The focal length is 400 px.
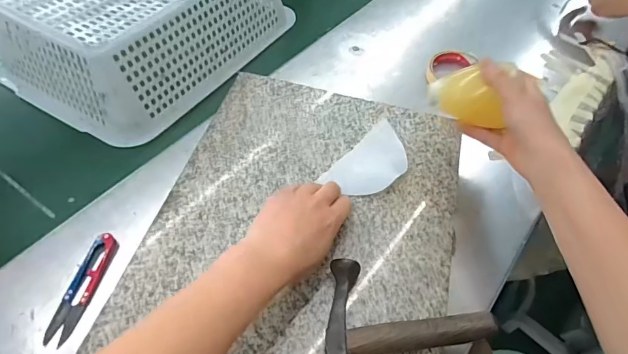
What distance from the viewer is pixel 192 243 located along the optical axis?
1.328 feet

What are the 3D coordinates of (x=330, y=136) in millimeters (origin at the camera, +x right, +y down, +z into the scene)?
(21, -48, 488)

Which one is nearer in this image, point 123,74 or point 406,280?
point 406,280

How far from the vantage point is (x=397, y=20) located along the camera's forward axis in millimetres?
687

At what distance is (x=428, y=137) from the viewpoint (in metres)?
0.489

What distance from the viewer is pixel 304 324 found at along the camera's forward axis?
0.357m

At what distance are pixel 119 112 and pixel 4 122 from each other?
20.1 cm

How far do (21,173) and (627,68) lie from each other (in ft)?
2.790

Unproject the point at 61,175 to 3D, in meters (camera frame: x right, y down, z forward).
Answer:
(-0.311, -0.001, 0.538)

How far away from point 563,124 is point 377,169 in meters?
0.299

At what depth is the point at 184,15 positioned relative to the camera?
1.850ft

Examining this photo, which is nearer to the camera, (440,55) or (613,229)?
(613,229)

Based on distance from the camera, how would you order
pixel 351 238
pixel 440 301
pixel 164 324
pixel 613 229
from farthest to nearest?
1. pixel 351 238
2. pixel 440 301
3. pixel 613 229
4. pixel 164 324

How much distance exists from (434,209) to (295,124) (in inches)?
7.66

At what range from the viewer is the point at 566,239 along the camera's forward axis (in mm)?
308

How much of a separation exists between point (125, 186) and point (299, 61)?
0.949 ft

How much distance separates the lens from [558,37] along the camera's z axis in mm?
666

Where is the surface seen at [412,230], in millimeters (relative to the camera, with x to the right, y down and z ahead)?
(104, 56, 413)

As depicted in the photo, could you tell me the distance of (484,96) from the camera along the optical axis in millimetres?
424

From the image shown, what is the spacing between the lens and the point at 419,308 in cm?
36.5

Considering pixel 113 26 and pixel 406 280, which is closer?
pixel 406 280

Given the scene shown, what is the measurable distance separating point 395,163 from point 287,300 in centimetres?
19.5

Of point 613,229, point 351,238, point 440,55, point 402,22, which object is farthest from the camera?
point 402,22
